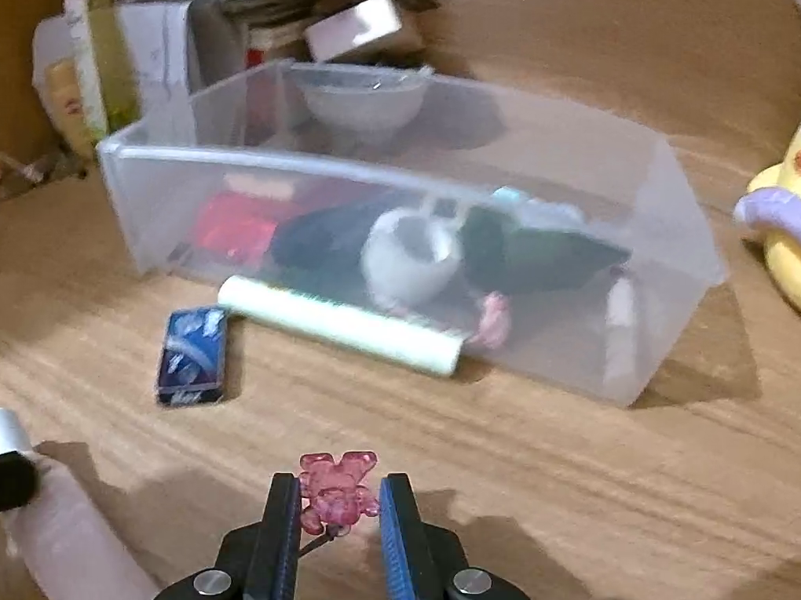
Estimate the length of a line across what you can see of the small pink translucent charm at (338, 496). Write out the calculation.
True size ≈ 2.1 cm
Edge pixels: (337, 458), (340, 534)
Size in pixels = √((340 - 337)² + (534 - 458)²) = 76 px
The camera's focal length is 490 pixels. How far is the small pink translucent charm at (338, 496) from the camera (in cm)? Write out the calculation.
Depth = focal length · true size / size in pixels = 490 · 2.1 / 76 = 13.5 cm
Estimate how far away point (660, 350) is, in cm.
14.7
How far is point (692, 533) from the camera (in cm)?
13.3
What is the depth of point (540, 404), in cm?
17.8
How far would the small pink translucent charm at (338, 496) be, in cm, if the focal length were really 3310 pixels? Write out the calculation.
Depth = focal length · true size / size in pixels = 3310 · 2.1 / 76 = 91.5 cm
